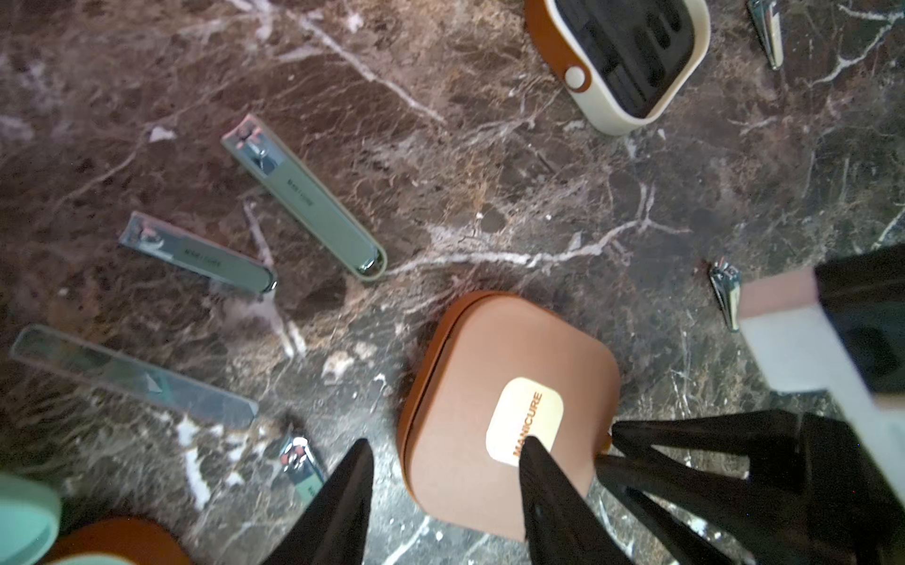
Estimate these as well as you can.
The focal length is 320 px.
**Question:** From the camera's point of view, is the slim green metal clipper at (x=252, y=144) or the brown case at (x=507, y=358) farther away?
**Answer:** brown case

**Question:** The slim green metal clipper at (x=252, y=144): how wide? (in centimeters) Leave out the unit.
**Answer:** 1.9

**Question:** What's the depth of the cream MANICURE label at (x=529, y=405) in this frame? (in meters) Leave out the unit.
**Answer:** 0.161

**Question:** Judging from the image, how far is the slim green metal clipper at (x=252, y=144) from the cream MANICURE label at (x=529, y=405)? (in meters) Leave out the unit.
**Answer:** 0.171

